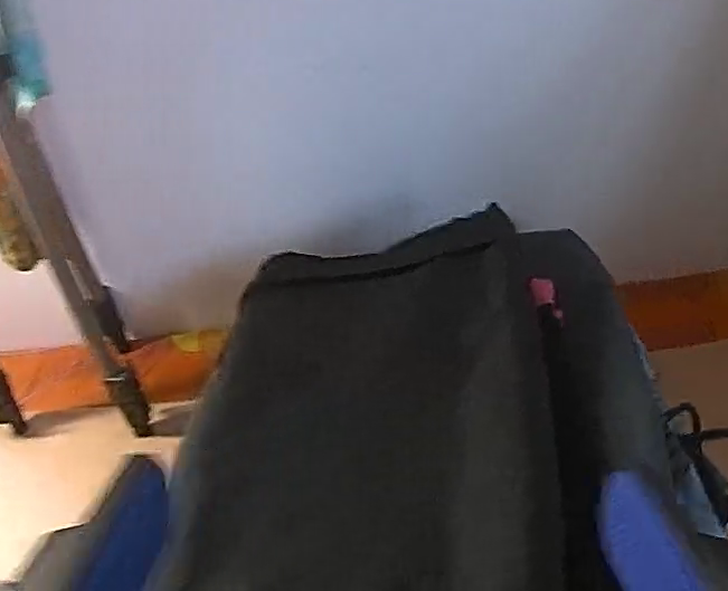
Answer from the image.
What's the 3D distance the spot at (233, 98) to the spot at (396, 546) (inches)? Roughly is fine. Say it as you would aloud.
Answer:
Twelve inches.
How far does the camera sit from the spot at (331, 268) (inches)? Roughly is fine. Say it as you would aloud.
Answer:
Fifteen inches.
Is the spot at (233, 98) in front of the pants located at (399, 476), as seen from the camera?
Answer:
No.
